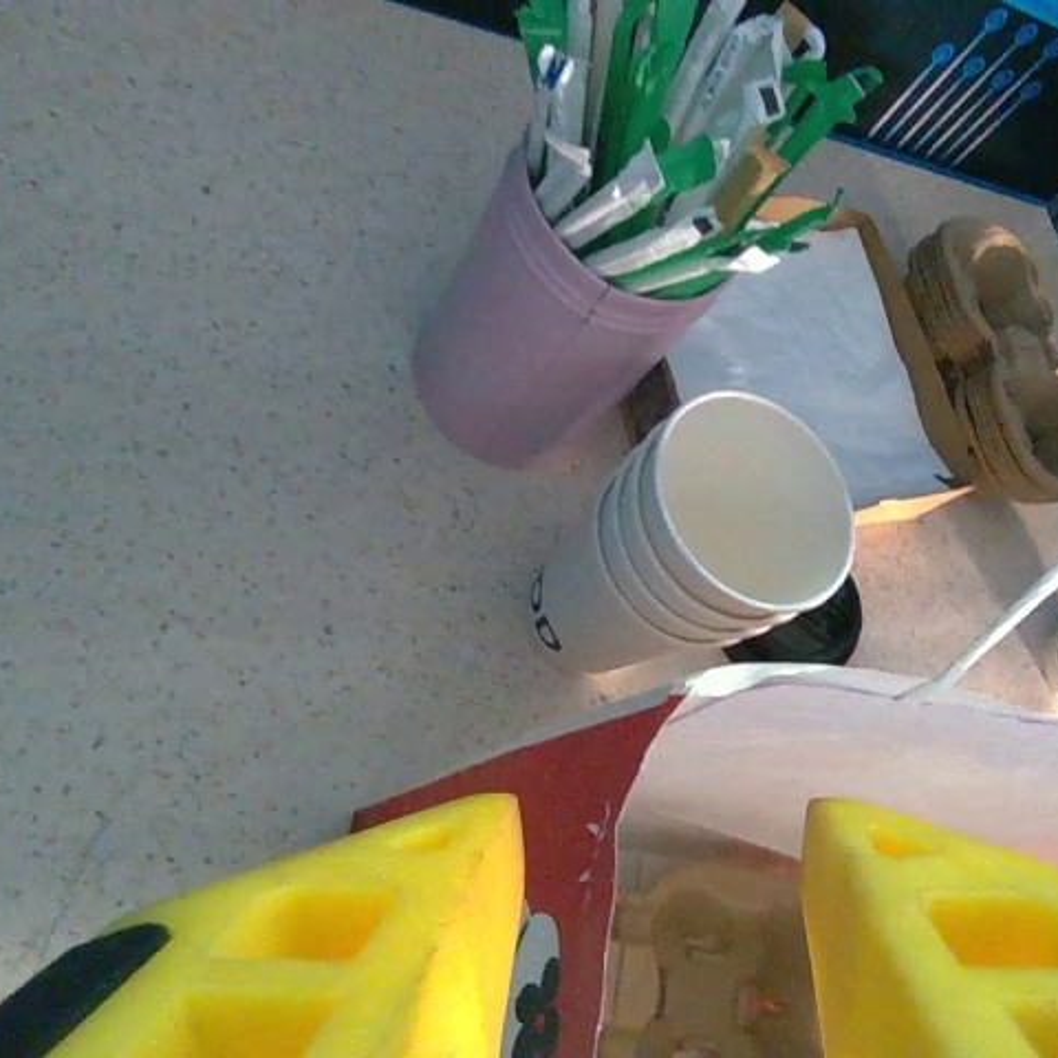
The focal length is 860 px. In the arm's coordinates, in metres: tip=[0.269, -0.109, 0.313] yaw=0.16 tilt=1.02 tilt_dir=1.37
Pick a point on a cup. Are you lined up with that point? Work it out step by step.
Cup: pixel (746, 501)
Going straight down, the gripper lands at: (277, 911)
Offset right in the image ≈ 0.136 m
Offset up in the image ≈ 0.155 m
Image right, in the arm's axes = (cos(yaw), sin(yaw)) = (cos(0.16), sin(0.16)) = (0.987, 0.159)
Image up, in the arm's axes = (-sin(yaw), cos(yaw)) = (-0.159, 0.987)
Move = offset right × image right + offset up × image up = 0.136 × (0.987, 0.159) + 0.155 × (-0.159, 0.987) = (0.110, 0.175) m
New position = tip + move = (0.269, -0.109) + (0.110, 0.175) = (0.379, 0.066) m
Length of the move = √(0.110² + 0.175²) = 0.207 m
Lined up (within 0.02 m)? 0.207 ≥ 0.02, so no
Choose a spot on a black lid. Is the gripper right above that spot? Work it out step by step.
Black lid: pixel (818, 638)
Going straight down, the gripper lands at: (277, 911)
Offset right in the image ≈ 0.251 m
Offset up in the image ≈ 0.144 m
Image right, in the arm's axes = (cos(yaw), sin(yaw)) = (cos(0.16), sin(0.16)) = (0.987, 0.159)
Image up, in the arm's axes = (-sin(yaw), cos(yaw)) = (-0.159, 0.987)
Move = offset right × image right + offset up × image up = 0.251 × (0.987, 0.159) + 0.144 × (-0.159, 0.987) = (0.225, 0.182) m
New position = tip + move = (0.269, -0.109) + (0.225, 0.182) = (0.494, 0.073) m
Length of the move = √(0.225² + 0.182²) = 0.289 m
Lined up (within 0.02 m)? 0.289 ≥ 0.02, so no
